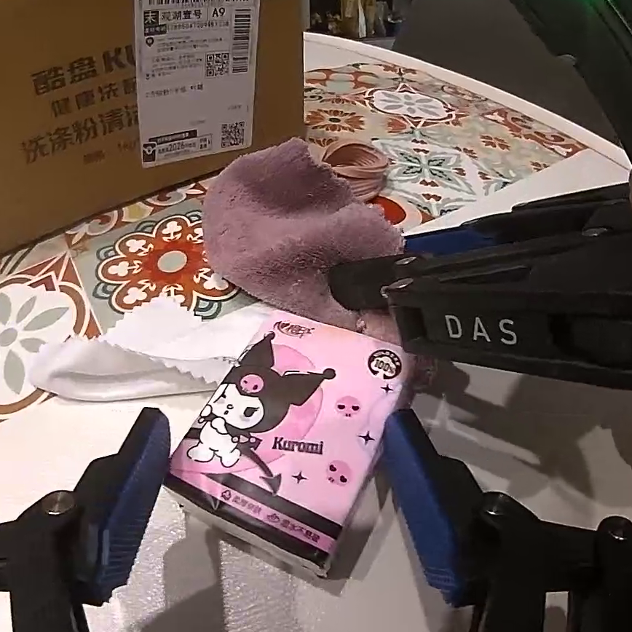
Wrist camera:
Q: With y measured upward from the image's bottom edge, which of the pink Kuromi tissue pack at pixel (275, 461) or the white shipping label at pixel (199, 1) comes first when sorting by y descending?
A: the white shipping label
Q: Using a depth slice that isolates whichever of the white shipping label at pixel (199, 1) and the pink Kuromi tissue pack at pixel (275, 461) is nearer, would the slice contain the pink Kuromi tissue pack at pixel (275, 461)?
A: yes
